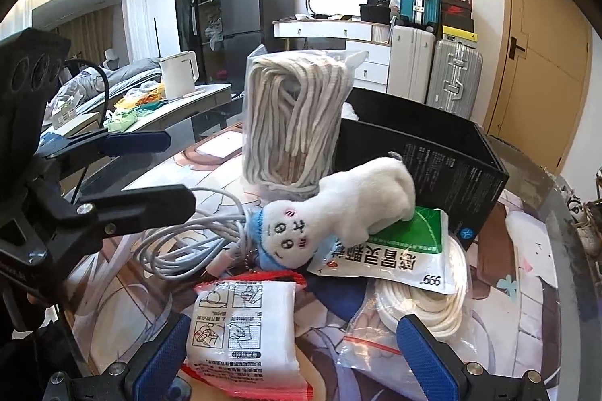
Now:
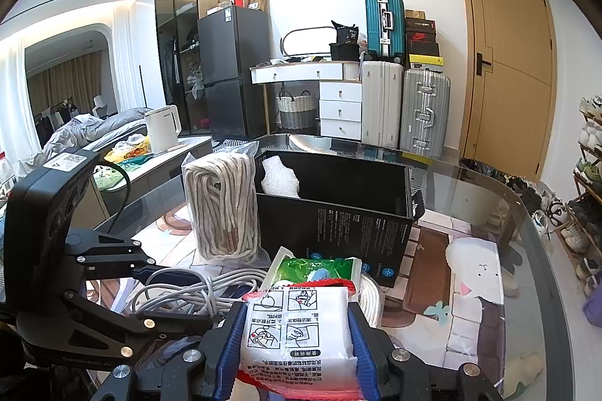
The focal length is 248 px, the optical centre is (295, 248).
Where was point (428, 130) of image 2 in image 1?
[456, 102]
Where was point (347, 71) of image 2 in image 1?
[377, 33]
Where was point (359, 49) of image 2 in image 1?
[390, 13]
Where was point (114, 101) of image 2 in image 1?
[126, 54]
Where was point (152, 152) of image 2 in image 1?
[166, 98]
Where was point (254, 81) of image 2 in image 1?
[277, 34]
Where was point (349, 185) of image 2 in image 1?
[410, 132]
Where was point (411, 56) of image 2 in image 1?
[445, 28]
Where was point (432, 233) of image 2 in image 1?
hidden
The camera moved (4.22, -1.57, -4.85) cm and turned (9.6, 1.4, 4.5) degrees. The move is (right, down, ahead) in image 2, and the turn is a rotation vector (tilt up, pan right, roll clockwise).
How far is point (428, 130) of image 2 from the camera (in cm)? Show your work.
Match in image 1: (456, 102)
Lens distortion: too large to triangulate
Estimated depth ≈ 143.3 cm
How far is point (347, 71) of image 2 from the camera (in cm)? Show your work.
Match in image 1: (377, 33)
Lens distortion: too large to triangulate
Estimated depth ≈ 148.0 cm
